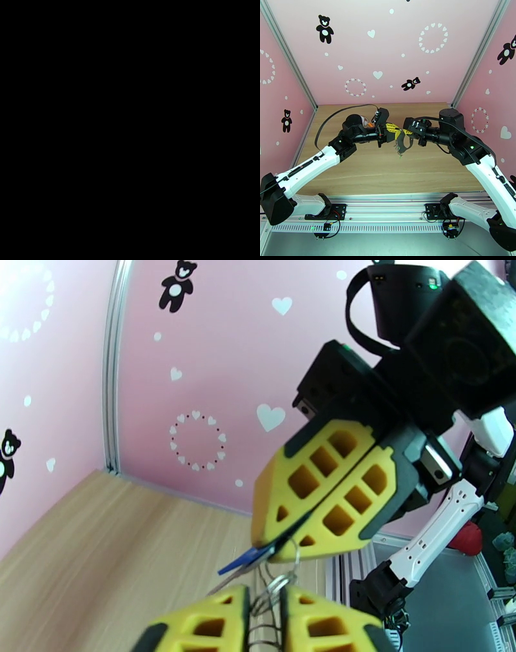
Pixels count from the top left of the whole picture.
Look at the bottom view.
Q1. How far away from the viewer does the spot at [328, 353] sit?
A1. 11.9 centimetres

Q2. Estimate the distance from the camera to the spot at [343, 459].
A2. 10.3 centimetres

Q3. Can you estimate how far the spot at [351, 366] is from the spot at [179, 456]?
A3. 68.0 centimetres

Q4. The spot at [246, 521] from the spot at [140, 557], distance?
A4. 27.9 centimetres

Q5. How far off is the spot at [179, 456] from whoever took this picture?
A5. 73.4 centimetres

